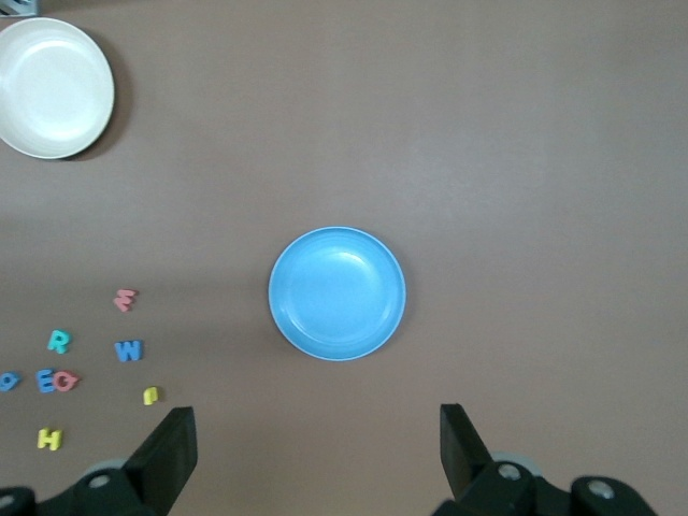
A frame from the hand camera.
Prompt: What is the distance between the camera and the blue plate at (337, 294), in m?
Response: 0.62 meters

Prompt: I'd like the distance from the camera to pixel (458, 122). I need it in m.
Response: 0.60 meters

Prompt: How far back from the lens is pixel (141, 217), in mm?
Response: 634 millimeters

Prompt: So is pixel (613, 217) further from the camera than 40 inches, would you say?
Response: nope

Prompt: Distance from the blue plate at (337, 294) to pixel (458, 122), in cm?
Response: 31 centimeters

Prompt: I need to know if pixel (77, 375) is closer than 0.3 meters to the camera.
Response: nope

